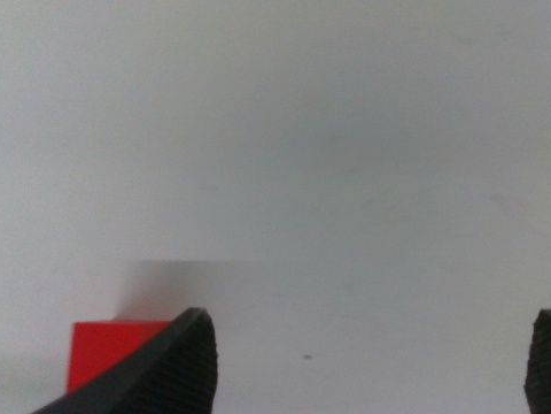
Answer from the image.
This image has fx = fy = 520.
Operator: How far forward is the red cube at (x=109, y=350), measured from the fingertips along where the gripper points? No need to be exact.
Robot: 19 centimeters in the pointing direction.
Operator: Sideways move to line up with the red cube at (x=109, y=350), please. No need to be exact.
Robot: My estimate is 16 centimeters left.
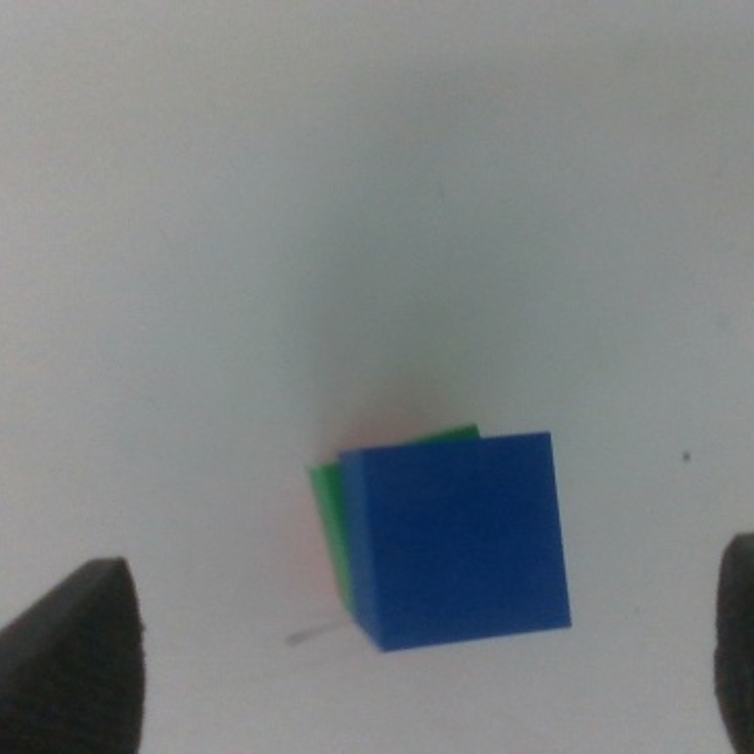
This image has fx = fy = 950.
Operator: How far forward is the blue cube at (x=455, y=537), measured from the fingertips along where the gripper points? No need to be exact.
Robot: 12 centimeters in the pointing direction.
